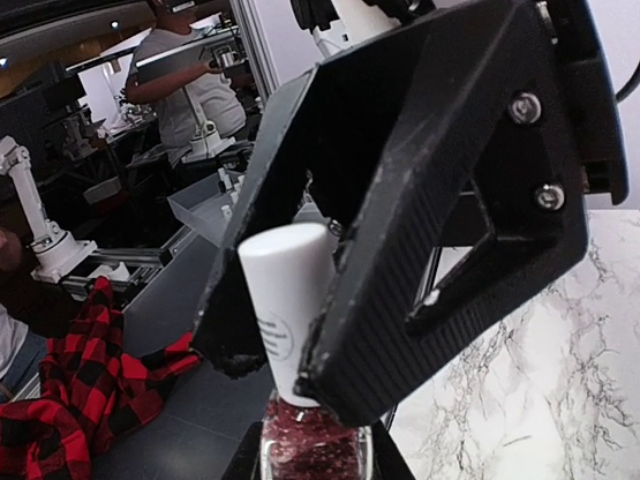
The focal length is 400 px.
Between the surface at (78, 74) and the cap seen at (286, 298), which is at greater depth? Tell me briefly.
The surface at (78, 74) is deeper.
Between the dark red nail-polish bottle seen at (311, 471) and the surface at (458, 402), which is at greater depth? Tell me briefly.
The surface at (458, 402) is deeper.
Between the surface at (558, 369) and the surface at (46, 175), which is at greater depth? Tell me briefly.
The surface at (46, 175) is deeper.
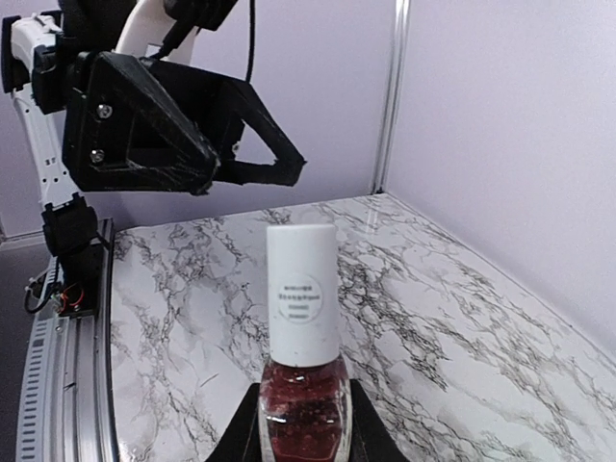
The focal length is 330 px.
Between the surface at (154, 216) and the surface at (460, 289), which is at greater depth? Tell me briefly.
The surface at (154, 216) is deeper.
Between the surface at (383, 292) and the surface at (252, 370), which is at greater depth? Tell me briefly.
The surface at (383, 292) is deeper.
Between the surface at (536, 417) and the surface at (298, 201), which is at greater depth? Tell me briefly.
The surface at (298, 201) is deeper.
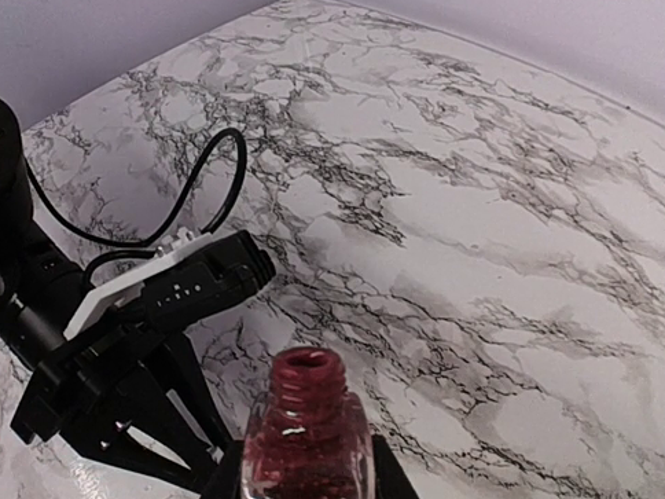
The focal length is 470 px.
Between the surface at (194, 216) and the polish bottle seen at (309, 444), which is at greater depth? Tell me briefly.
The surface at (194, 216) is deeper.
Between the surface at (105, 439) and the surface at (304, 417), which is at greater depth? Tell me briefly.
The surface at (105, 439) is deeper.
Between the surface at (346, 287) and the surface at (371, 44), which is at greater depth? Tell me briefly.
The surface at (371, 44) is deeper.
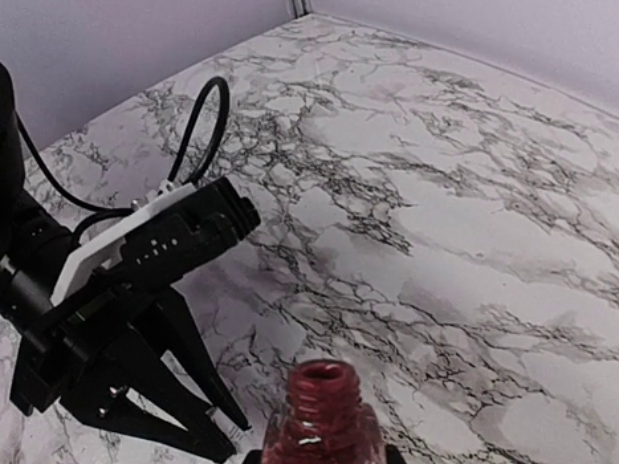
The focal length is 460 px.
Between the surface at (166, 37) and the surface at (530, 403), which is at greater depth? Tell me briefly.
The surface at (166, 37) is deeper.
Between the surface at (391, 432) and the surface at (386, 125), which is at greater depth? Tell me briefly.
The surface at (386, 125) is deeper.
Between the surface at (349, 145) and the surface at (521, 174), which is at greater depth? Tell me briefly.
The surface at (349, 145) is deeper.
